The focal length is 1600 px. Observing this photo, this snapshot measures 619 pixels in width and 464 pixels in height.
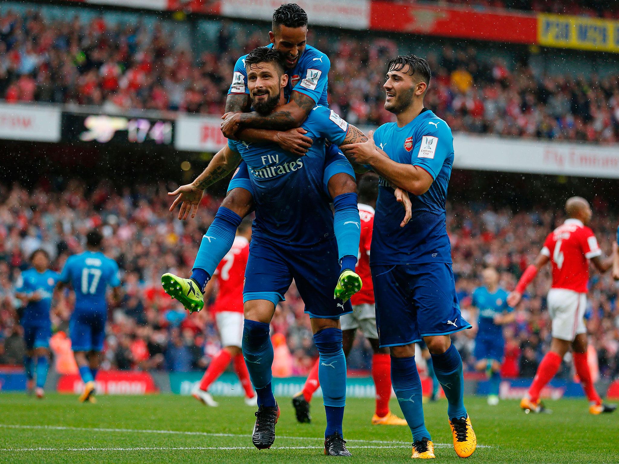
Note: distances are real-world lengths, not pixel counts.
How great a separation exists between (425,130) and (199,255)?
160 cm

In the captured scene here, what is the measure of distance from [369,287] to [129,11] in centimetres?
3525

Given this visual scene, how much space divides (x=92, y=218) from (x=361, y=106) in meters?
12.2

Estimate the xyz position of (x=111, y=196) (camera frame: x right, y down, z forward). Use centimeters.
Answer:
(-516, -93, 4159)

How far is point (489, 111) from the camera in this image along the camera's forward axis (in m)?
52.0

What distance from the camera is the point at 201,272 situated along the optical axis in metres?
9.74

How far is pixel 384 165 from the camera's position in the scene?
31.5 ft

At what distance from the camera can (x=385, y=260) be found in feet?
32.5

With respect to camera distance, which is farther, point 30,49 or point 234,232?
point 30,49

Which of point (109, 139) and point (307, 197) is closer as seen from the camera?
point (307, 197)

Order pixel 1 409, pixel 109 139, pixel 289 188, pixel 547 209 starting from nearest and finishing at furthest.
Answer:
pixel 289 188, pixel 1 409, pixel 109 139, pixel 547 209

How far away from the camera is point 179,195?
10.9 m

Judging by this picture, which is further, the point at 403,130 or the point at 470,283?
the point at 470,283

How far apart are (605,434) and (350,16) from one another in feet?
127

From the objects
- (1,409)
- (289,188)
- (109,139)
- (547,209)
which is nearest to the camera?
(289,188)

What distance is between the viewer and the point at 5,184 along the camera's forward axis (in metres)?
41.8

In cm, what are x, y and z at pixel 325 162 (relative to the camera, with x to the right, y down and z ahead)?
(10, -44, 1015)

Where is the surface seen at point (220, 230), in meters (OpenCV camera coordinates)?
(-0.56, -0.01, 10.14)

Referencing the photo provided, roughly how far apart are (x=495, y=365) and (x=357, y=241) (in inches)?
705

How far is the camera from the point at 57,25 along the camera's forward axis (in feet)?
145

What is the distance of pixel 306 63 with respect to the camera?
1002 cm

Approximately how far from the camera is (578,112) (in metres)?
54.6

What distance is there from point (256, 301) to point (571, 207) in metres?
9.70
